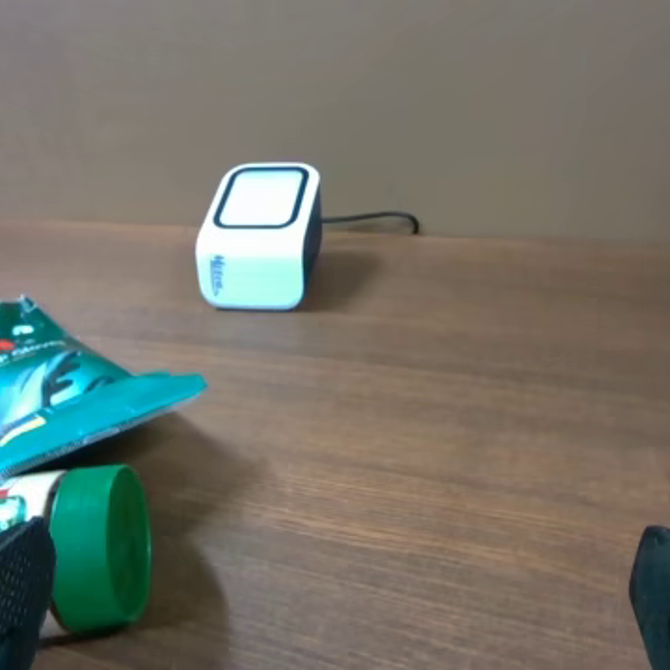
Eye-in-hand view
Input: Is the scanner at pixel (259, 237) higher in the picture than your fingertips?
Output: yes
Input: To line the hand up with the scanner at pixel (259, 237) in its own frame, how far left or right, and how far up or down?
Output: left by 6.8 cm and down by 5.8 cm
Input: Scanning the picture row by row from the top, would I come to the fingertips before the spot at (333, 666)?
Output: yes
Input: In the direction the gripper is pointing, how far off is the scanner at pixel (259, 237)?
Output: 39.0 cm
